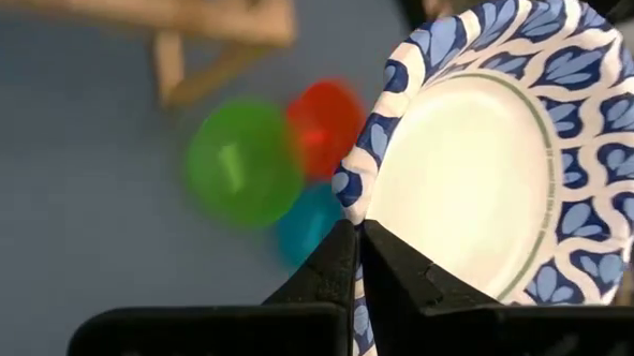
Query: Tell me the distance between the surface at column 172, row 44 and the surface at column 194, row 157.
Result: 4.3 in.
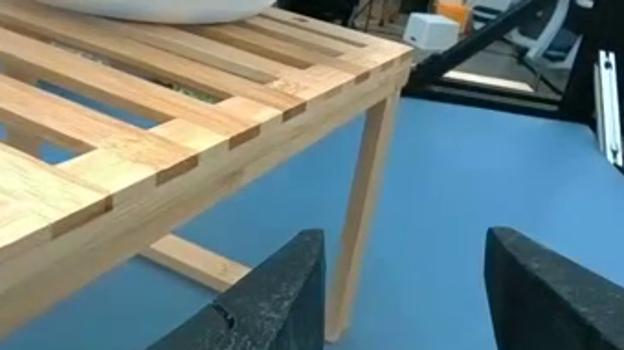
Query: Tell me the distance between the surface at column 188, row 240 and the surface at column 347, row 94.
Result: 8.8 in.
